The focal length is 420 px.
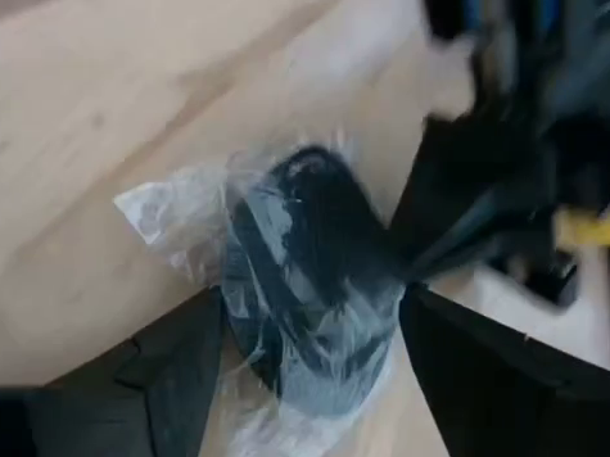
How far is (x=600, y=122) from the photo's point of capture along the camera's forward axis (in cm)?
16.3

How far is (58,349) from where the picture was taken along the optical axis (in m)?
0.077

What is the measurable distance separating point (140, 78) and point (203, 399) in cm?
7.8

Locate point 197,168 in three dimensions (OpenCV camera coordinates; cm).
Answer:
(-2.9, -1.6, 11.2)

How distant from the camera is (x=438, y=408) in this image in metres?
0.090

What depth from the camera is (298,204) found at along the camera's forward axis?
0.442 ft

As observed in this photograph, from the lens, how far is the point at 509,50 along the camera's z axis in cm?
15.3

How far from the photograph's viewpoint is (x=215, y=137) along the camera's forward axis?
0.389 feet

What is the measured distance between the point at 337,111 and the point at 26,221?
120 mm

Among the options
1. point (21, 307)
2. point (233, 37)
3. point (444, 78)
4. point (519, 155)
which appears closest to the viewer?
point (21, 307)

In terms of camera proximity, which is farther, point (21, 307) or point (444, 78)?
point (444, 78)

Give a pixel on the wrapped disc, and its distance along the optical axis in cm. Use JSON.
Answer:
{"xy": [306, 267], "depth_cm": 13.0}

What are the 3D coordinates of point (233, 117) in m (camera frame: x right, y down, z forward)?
(-0.022, -0.033, 0.125)

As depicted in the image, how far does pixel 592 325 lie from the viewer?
0.391m

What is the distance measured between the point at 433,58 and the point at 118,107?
0.209 metres

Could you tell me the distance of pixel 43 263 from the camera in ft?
0.257

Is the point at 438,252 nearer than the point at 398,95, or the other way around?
the point at 438,252

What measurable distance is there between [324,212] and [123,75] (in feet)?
0.240
